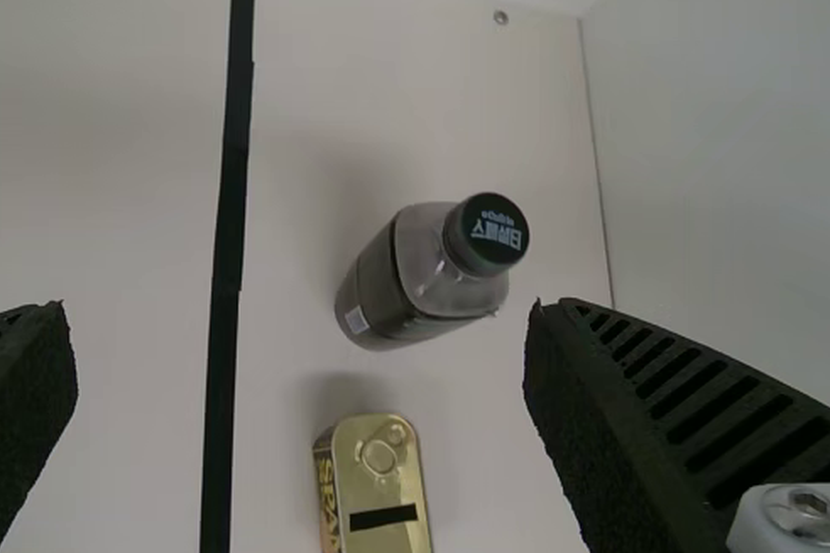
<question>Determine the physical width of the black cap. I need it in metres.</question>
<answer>about 0.042 meters</answer>
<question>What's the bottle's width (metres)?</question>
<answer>about 0.070 meters</answer>
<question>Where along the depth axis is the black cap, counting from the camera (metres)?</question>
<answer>about 0.318 meters</answer>
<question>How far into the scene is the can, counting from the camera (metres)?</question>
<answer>about 0.382 meters</answer>
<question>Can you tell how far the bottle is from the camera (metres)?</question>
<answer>about 0.340 meters</answer>
